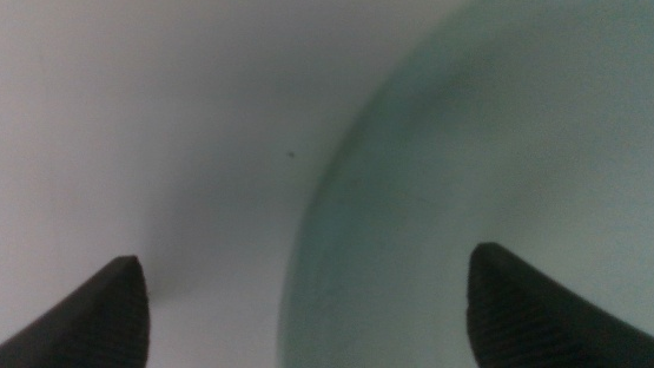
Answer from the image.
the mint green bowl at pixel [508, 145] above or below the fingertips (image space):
above
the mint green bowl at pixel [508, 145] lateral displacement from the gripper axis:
right by 4.9 centimeters
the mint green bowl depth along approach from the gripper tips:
2.6 centimeters
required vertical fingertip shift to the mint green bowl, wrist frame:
up by 2.3 centimeters
